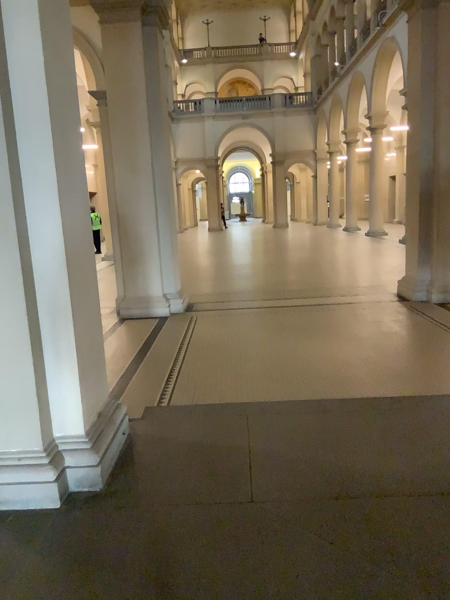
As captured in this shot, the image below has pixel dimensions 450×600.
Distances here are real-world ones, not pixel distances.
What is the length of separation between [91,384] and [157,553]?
108 cm

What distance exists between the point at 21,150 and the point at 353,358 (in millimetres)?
3351

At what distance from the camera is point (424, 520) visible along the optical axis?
7.65 ft

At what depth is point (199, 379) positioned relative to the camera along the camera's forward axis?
4410 millimetres

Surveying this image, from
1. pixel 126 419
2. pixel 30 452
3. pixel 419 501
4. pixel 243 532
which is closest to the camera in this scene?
pixel 243 532

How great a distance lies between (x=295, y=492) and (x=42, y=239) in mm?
1853

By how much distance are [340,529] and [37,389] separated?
65.2 inches

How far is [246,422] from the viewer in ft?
11.5

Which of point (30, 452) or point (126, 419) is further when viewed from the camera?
point (126, 419)

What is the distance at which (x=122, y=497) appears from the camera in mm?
2658

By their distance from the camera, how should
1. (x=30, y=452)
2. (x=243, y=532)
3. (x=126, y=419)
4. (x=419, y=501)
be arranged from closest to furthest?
(x=243, y=532), (x=419, y=501), (x=30, y=452), (x=126, y=419)

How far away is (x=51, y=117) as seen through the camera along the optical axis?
2.51 meters

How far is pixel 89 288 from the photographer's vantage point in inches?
116

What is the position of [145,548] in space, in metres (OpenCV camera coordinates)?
(-0.35, 1.15, 2.24)

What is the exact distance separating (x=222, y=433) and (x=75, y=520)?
1.14 m

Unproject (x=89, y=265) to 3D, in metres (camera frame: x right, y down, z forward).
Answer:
(-0.80, -0.17, 2.95)

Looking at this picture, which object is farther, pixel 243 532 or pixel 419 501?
pixel 419 501

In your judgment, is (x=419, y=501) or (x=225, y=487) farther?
(x=225, y=487)

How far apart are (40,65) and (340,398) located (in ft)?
9.80

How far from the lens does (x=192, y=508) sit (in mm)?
2514

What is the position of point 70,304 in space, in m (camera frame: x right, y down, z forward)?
(-0.84, 0.06, 2.74)

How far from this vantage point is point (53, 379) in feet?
8.92

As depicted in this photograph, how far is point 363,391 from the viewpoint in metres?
3.97
